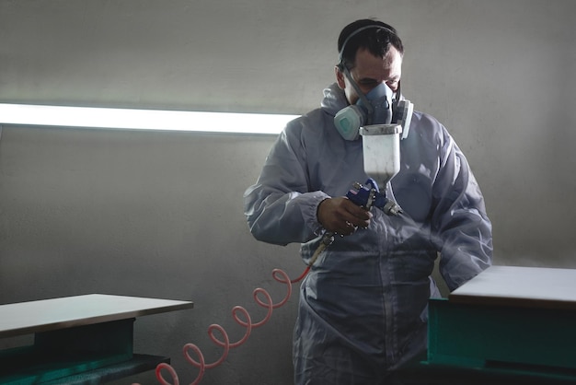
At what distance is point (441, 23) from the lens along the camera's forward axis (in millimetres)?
2635

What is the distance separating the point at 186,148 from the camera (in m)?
2.74

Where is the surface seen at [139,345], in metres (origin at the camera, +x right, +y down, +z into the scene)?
(-0.61, 0.63, 2.71)

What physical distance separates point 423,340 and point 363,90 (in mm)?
685

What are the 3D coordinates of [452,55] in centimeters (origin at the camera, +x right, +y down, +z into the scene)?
(66, -55, 262)

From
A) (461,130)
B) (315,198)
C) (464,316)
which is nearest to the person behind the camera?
(464,316)

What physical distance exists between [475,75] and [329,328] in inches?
53.6

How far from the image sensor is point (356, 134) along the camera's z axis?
5.79ft

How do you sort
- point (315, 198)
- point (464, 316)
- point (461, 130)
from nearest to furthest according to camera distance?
point (464, 316) < point (315, 198) < point (461, 130)

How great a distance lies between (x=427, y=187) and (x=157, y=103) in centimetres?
141

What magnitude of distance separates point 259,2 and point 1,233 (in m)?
1.47

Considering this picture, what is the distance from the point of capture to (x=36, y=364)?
1896mm

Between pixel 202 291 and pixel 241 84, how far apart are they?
0.87 meters

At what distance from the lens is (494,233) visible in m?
2.55

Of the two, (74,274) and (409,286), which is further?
(74,274)

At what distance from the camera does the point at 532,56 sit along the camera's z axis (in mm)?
2566

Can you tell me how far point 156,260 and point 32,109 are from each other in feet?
2.68

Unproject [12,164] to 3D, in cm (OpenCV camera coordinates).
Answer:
(-118, -12, 282)

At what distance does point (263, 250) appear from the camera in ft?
8.82

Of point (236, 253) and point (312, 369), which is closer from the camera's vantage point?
point (312, 369)

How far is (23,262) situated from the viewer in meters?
2.79

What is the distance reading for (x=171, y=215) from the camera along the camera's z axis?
2.74 metres

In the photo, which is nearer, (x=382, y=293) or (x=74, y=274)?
(x=382, y=293)
